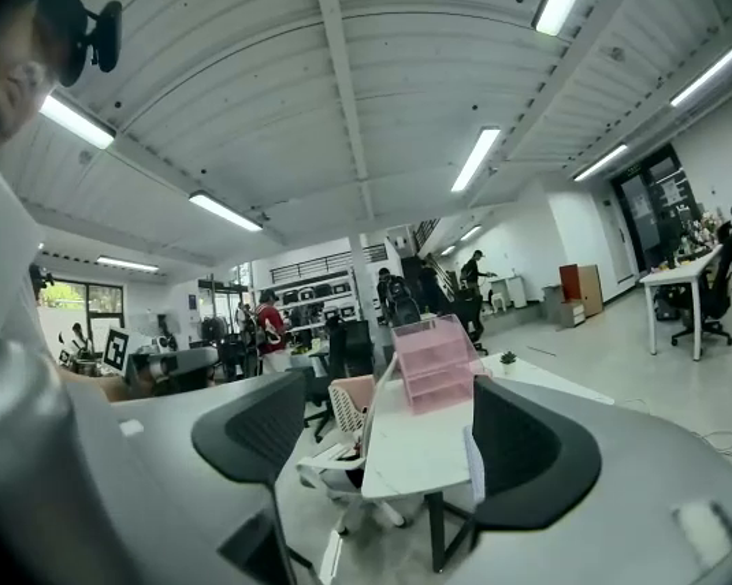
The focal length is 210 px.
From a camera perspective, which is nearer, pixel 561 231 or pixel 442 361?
pixel 442 361

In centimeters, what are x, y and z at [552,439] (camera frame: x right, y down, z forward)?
(5.0, 4.2, 3.7)

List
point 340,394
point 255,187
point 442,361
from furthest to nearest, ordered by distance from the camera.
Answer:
point 255,187, point 340,394, point 442,361

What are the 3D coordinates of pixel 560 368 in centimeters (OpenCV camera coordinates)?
(207.8, 87.6, 162.5)

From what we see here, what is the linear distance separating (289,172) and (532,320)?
518.5 centimetres

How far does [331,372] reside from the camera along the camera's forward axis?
1.922 meters

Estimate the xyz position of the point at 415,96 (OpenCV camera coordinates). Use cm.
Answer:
(41.5, -180.2, 138.5)

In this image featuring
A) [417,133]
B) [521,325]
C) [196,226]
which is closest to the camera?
[417,133]

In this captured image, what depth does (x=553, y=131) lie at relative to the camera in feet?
5.568

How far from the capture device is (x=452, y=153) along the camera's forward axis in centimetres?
229.7

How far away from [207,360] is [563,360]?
3005 millimetres

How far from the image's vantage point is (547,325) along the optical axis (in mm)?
2980

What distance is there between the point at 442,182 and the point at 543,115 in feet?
6.175

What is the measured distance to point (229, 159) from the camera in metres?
1.759

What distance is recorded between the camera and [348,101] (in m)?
1.255

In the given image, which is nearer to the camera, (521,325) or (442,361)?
(442,361)

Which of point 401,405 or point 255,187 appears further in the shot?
point 255,187

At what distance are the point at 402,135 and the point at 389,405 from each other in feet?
8.234

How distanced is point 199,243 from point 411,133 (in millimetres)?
4181

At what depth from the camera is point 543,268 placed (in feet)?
10.995

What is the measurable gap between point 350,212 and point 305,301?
185.7 cm

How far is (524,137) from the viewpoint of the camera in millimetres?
1693

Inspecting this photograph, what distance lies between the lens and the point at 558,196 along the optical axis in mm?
2744
